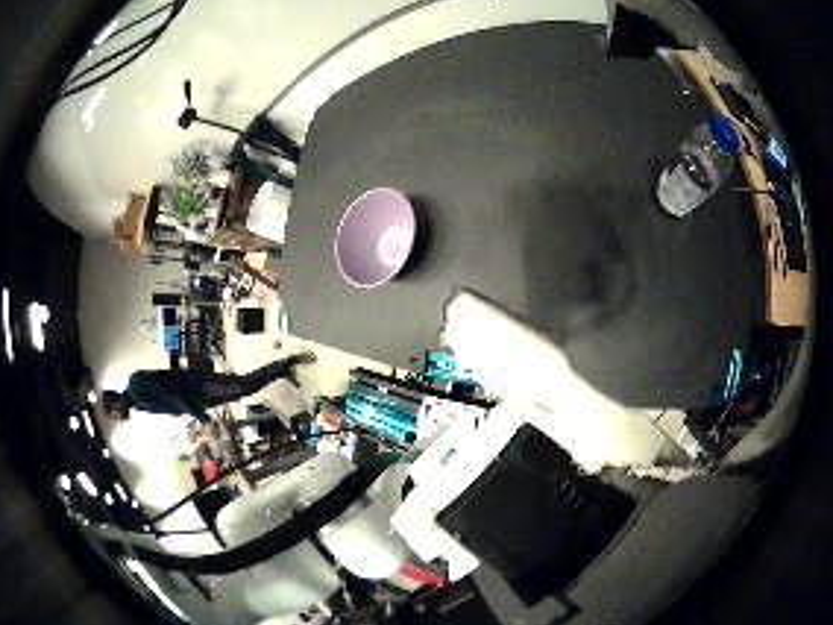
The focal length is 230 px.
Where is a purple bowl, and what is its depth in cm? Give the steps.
Position in the image: (376, 233)
Opposite edges: (335, 237), (412, 237)
Span in the image = 412 − 335 = 77 px
Real span ≈ 15.3 cm
Depth = focal length × real span / span in the image = 230 × 15.3 / 77 = 45.7 cm
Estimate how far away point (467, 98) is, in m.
0.389
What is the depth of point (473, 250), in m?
0.367
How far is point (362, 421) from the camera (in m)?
0.574
